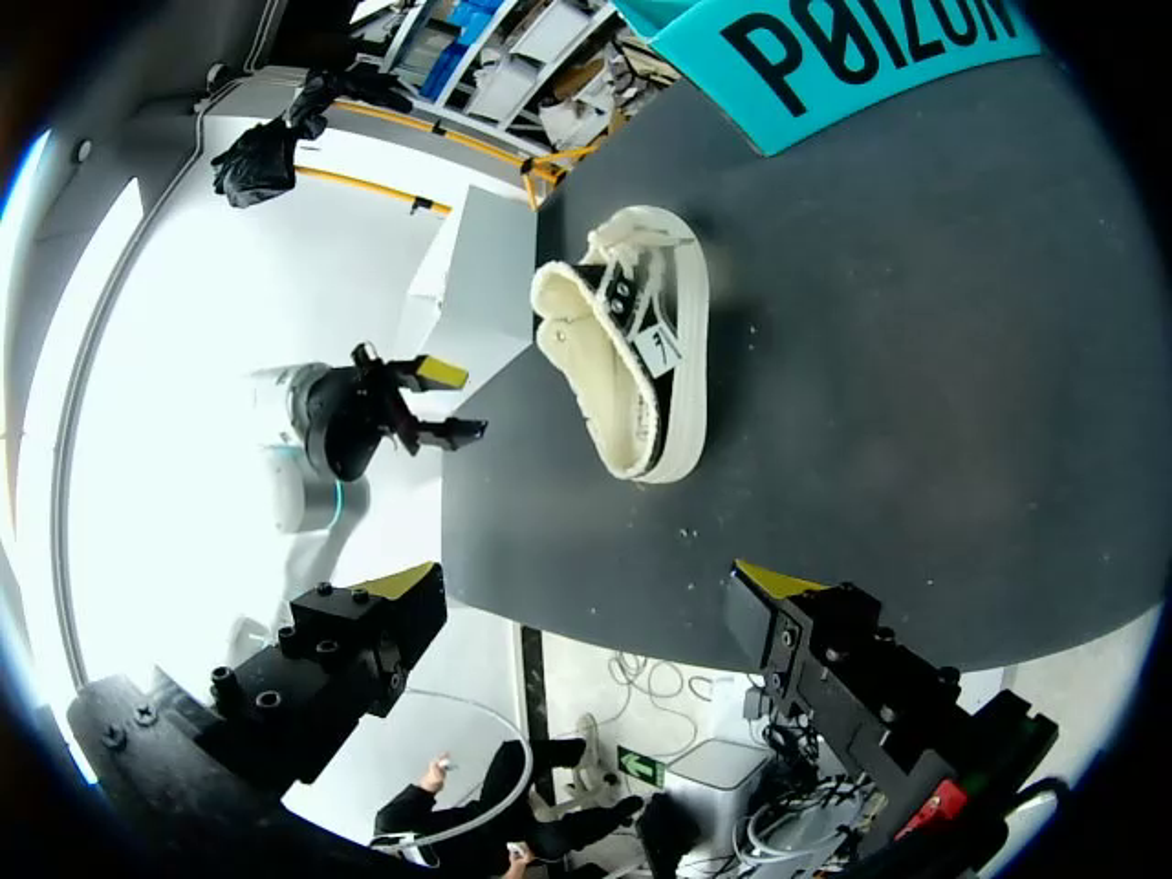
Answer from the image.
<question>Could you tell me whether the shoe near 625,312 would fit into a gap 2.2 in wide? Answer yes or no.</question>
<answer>no</answer>
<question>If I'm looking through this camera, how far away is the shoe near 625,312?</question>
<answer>From where the picture was taken, the shoe near 625,312 is about 26.5 cm away.</answer>
